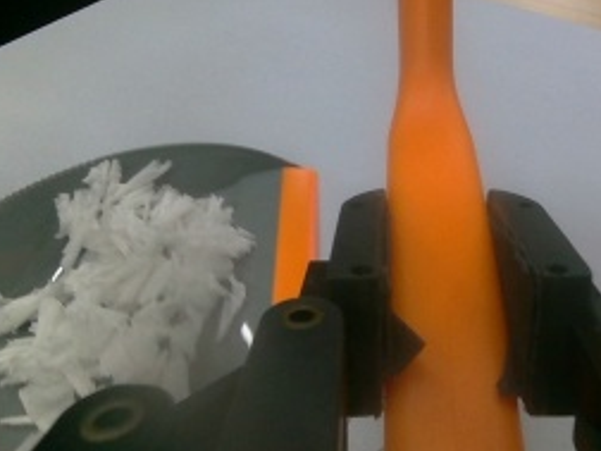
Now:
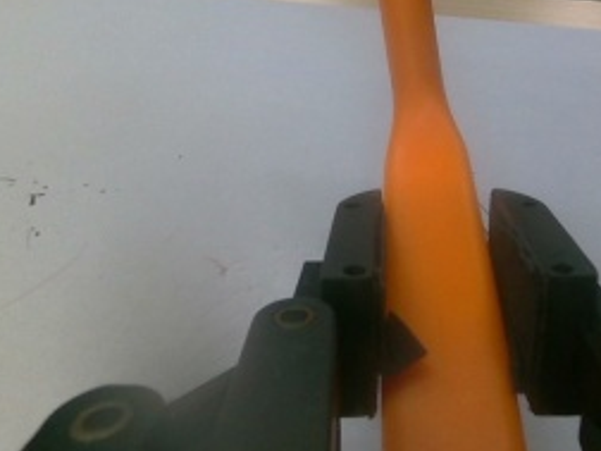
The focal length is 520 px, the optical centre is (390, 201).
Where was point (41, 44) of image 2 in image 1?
[489, 98]
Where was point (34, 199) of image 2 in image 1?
hidden
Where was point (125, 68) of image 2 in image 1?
out of view
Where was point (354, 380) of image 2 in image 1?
on the gripper
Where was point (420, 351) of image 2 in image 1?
moved
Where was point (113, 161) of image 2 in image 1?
out of view
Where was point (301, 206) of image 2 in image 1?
out of view
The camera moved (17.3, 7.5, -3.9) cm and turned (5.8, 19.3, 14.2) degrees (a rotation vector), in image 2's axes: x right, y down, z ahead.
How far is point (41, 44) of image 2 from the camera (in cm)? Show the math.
In image 1: (489, 98)
Lens distortion: small
With the camera's turn undone = (489, 98) rotated by (-5.8, -19.3, -14.2) degrees = (292, 153)
Shift in x = 292 − 41 = 251 px
Pixels from centre = 292 − 390 = -98 px
Depth = (focal length × move right − pixels from centre × move ahead) ÷ shift = (520 × 17.3 − (-98) × (-3.9)) ÷ 251 = (8996 − 382.2) ÷ 251 = 8613.8 ÷ 251 = 34.3 cm
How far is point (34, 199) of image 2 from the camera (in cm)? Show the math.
In image 1: hidden, so can't triangulate
Depth by eye ≈ 22.5 cm
